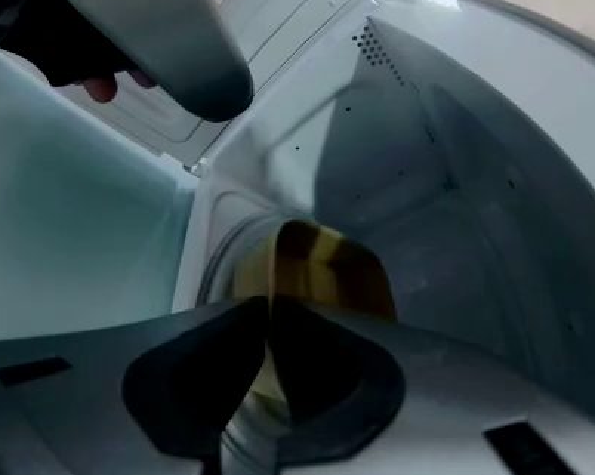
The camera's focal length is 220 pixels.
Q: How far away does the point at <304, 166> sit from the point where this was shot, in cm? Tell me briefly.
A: The point at <304, 166> appears at a camera distance of 24.3 centimeters.
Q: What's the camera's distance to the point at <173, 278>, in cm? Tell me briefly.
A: The depth of the point at <173, 278> is 17.6 centimeters.
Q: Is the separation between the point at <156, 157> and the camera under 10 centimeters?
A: No.
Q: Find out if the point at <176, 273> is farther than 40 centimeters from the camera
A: No.
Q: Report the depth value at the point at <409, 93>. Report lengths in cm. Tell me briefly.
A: The camera is separated from the point at <409, 93> by 15.0 centimeters.
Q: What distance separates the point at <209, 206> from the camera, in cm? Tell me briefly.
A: The point at <209, 206> sits 17.8 centimeters from the camera.
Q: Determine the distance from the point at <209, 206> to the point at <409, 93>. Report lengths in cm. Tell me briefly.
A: The straight-line distance between the point at <209, 206> and the point at <409, 93> is 19.3 centimeters.
